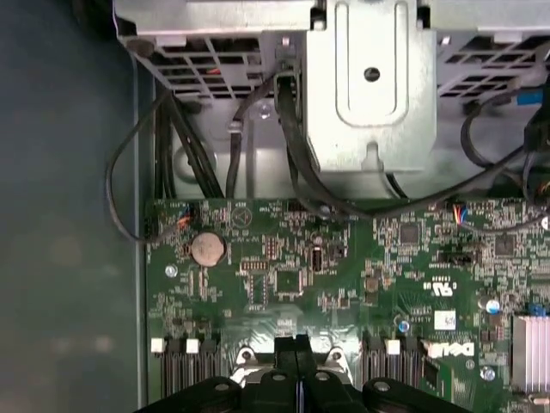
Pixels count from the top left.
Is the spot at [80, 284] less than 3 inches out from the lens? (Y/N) N
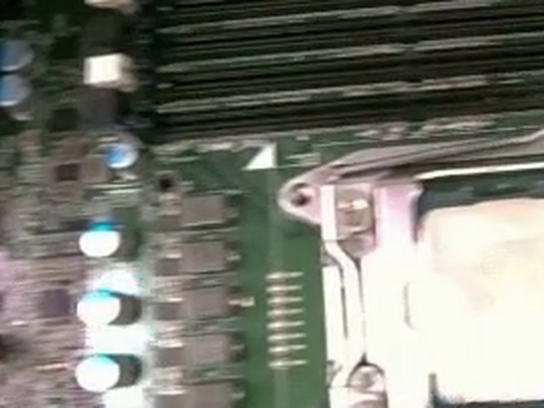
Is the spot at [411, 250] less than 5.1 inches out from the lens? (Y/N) N
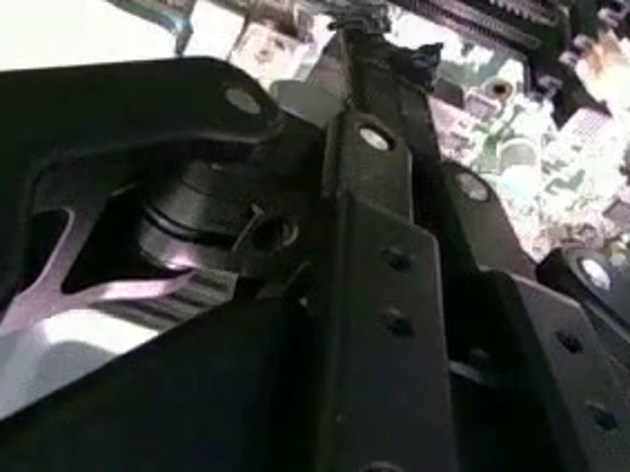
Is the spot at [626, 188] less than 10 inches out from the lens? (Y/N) Y
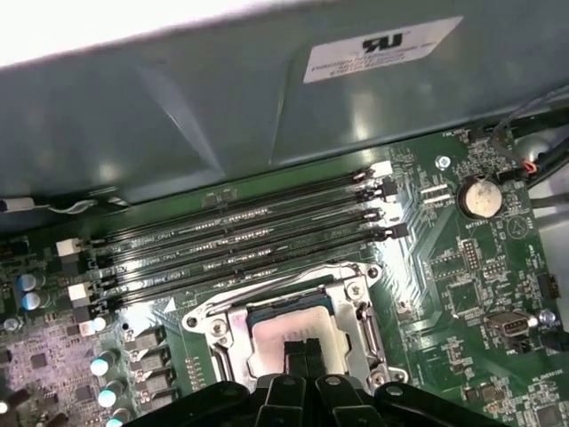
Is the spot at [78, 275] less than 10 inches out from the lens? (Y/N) Y
